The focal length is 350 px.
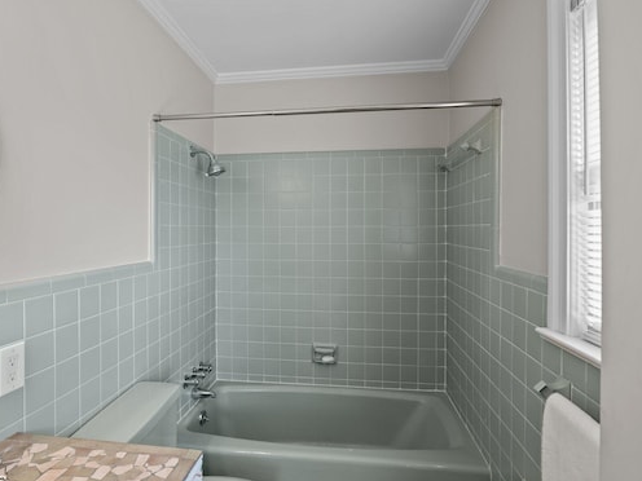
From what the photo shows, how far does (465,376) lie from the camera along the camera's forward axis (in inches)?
79.4

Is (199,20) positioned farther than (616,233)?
Yes

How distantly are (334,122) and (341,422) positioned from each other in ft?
6.63

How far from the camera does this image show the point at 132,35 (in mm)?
1491

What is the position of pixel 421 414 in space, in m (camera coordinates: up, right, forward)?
(-1.08, 0.62, 2.28)

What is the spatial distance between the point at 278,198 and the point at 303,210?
0.65 feet

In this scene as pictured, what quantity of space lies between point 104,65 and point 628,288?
1640 mm

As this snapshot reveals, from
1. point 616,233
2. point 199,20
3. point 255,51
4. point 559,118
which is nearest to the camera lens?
point 616,233

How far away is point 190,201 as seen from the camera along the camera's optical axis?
2122 mm

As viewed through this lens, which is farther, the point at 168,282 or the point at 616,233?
the point at 168,282

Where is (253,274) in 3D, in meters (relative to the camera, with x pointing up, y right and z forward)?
(-0.25, -0.50, 2.55)

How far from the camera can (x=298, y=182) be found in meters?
2.50

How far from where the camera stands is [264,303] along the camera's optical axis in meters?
2.54

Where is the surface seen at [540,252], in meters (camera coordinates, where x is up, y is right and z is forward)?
(-0.04, 0.73, 1.23)

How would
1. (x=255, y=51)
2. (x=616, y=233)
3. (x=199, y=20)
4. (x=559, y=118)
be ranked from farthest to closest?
(x=255, y=51) → (x=199, y=20) → (x=559, y=118) → (x=616, y=233)

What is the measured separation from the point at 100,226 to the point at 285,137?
1.50m

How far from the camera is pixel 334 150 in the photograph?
247 cm

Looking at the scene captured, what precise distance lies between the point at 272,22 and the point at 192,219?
120 centimetres

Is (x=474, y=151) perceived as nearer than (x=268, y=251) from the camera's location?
Yes

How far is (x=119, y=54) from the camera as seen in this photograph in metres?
1.40

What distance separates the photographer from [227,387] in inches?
95.9

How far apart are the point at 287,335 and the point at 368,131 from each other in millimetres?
1540

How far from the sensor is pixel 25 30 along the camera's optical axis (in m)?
0.96
